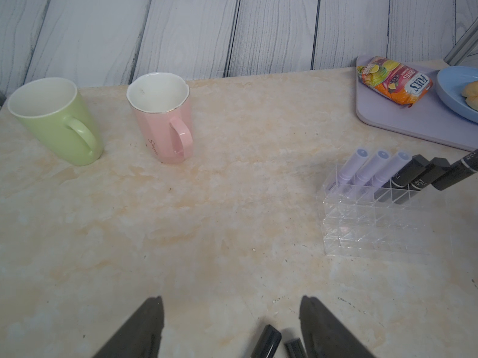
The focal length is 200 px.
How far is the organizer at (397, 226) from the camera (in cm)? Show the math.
True size ≈ 20.4 cm
Opposite edges: (319, 208), (448, 218)
Size in pixels = √((448 - 319)² + (218 - 208)²) = 129 px
Depth = focal length × true size / size in pixels = 200 × 20.4 / 129 = 31.6 cm
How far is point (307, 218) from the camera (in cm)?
30.3
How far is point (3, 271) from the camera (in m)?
0.246
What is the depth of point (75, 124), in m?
0.260
